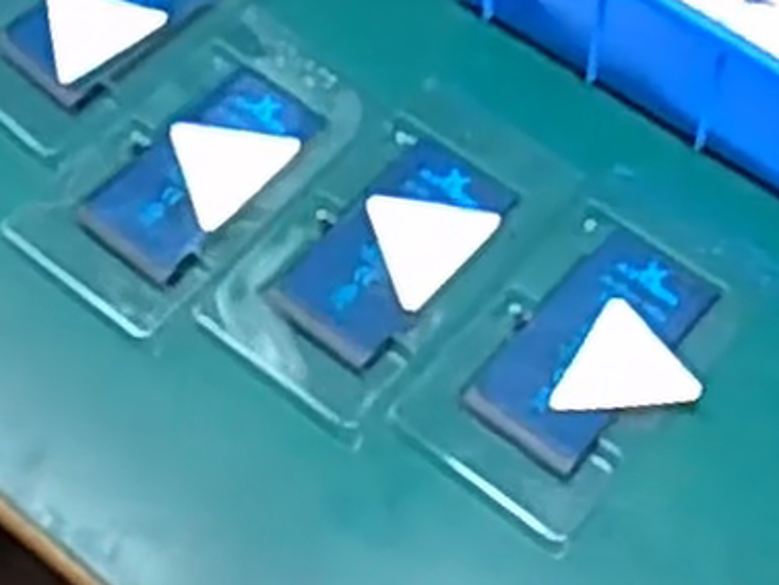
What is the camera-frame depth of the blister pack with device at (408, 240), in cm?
52.1
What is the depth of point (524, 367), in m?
0.49
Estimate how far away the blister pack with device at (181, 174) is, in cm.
53.7
